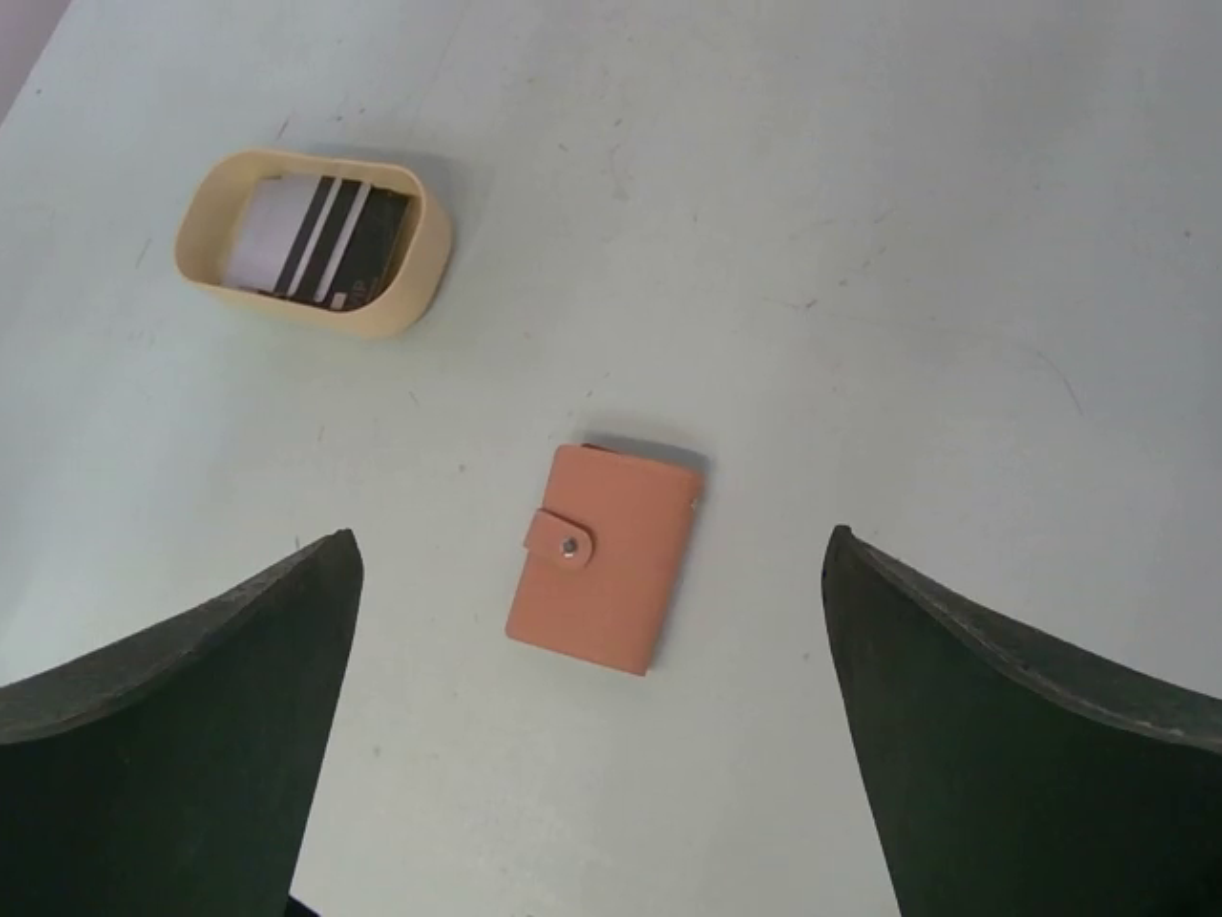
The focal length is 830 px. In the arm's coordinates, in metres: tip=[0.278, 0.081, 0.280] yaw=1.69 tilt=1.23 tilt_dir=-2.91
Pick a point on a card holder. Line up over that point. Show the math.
Card holder: at (610, 530)
Spot straight below the gripper: (770, 662)
Error right in the image ≈ -0.072 m
Error up in the image ≈ 0.066 m
Image right, in the arm's axes = (cos(yaw), sin(yaw)) = (cos(1.69), sin(1.69)) = (-0.119, 0.993)
Image up, in the arm's axes = (-sin(yaw), cos(yaw)) = (-0.993, -0.119)
Move = error right × image right + error up × image up = -0.072 × (-0.119, 0.993) + 0.066 × (-0.993, -0.119) = (-0.057, -0.079) m
New position = tip + move = (0.278, 0.081) + (-0.057, -0.079) = (0.221, 0.002) m
Distance to move = √((-0.057)² + (-0.079)²) = 0.097 m
Already lined up (within 0.02 m)? 0.097 ≥ 0.02, so no
